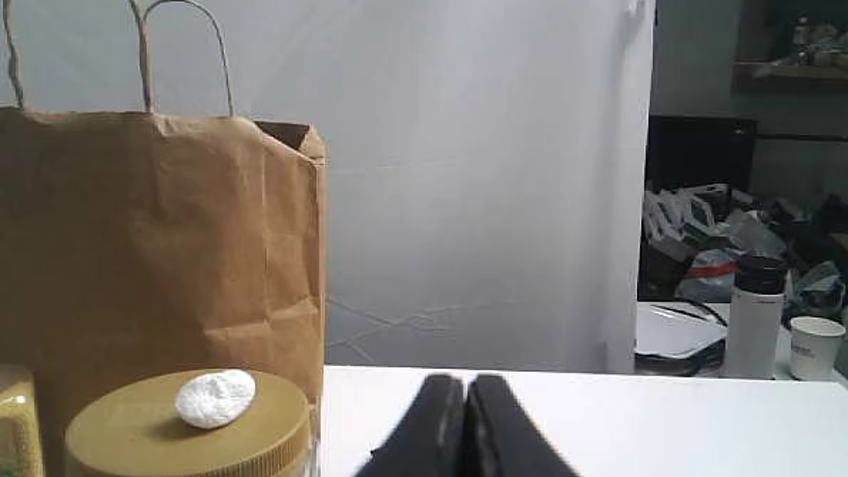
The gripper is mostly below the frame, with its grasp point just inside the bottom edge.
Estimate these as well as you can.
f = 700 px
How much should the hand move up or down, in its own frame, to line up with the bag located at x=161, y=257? Down: 7.0 centimetres.
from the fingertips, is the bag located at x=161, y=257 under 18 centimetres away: No.
